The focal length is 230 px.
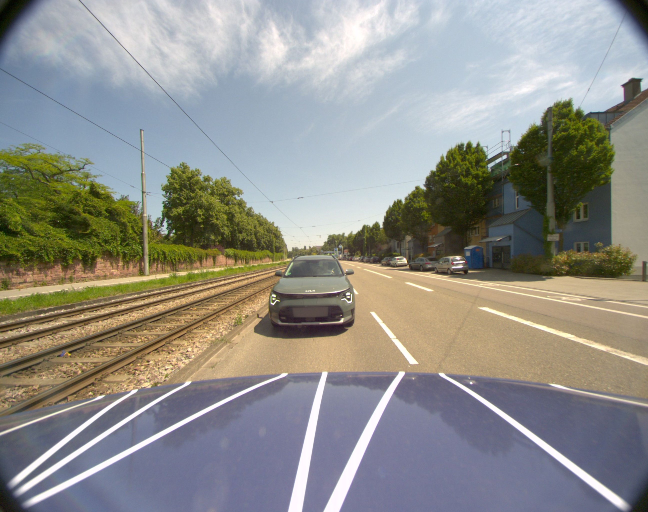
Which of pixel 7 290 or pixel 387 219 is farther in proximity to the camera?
pixel 387 219

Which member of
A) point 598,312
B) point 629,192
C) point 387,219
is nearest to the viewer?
point 598,312

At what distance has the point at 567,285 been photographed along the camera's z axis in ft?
39.0

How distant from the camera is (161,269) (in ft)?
68.1

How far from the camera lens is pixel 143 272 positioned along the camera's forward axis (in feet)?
59.8

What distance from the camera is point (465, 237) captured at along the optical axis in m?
25.6

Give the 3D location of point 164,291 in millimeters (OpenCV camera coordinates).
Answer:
(-8248, 1710, 11673)

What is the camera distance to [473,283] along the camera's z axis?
13378 millimetres

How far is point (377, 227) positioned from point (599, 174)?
52.3m

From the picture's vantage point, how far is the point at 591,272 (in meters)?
14.0

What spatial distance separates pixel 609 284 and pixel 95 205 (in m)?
30.1

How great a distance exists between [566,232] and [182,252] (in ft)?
109

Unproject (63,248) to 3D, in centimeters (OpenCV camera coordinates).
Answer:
(-1432, -54, 1244)

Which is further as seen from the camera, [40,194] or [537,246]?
[40,194]

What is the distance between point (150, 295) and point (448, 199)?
85.3ft

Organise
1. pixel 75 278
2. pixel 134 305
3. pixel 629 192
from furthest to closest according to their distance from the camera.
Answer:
pixel 629 192
pixel 75 278
pixel 134 305

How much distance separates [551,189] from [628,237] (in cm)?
566

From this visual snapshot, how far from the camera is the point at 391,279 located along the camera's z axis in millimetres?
15009

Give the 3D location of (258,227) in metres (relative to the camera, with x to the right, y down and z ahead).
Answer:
(-16.59, -7.81, 56.51)

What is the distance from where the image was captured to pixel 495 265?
69.8 feet

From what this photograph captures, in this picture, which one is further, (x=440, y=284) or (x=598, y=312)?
(x=440, y=284)

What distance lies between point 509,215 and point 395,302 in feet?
66.8

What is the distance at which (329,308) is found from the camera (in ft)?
14.1
